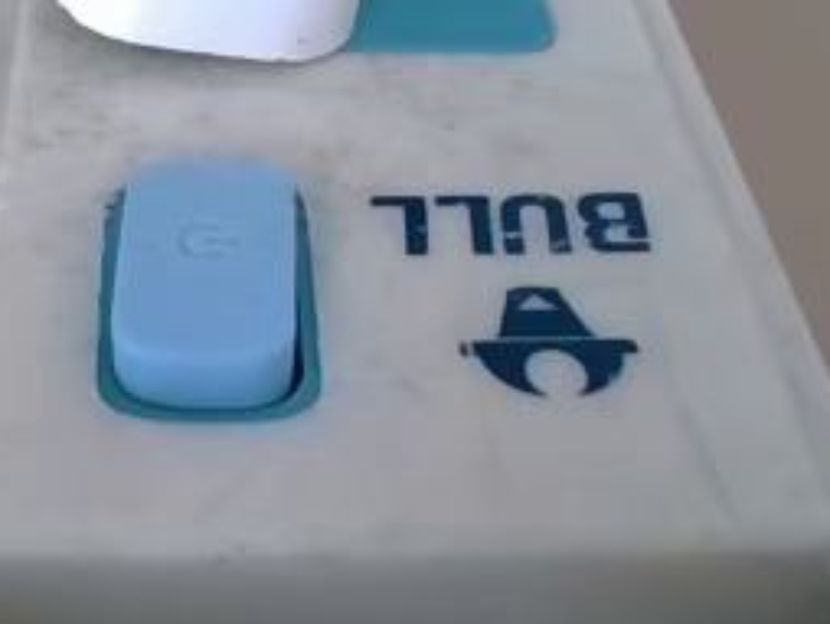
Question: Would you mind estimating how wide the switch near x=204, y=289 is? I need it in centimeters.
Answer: Roughly 1.1 cm.

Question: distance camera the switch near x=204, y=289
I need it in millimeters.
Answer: Roughly 77 mm.

